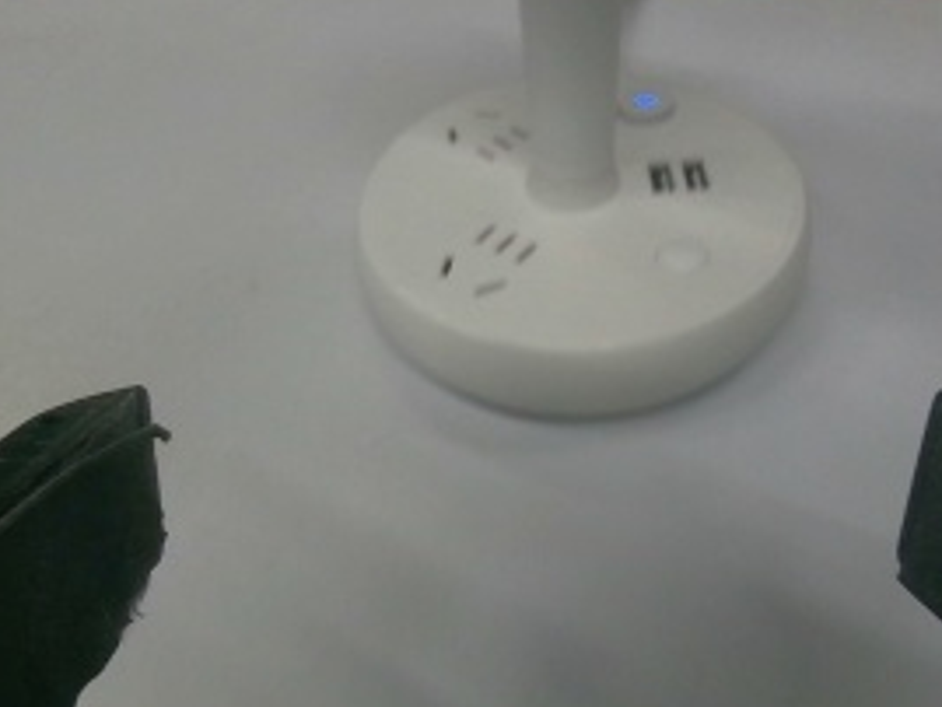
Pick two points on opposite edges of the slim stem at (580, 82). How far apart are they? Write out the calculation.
Actual size ~ 2.0 cm
Edges: (527, 82), (618, 82)
Apparent size = 618 - 527 = 91 px
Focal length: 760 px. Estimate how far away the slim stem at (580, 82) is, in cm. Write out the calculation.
Distance from the camera = focal length * actual size / apparent size = 760 * 2.0 / 91 = 16.7 cm
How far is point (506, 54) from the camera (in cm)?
30.5
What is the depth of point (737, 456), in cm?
17.6
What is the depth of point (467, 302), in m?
0.177
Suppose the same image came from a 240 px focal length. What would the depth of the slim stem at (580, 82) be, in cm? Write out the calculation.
Distance from the camera = focal length * actual size / apparent size = 240 * 2.0 / 91 = 5.3 cm
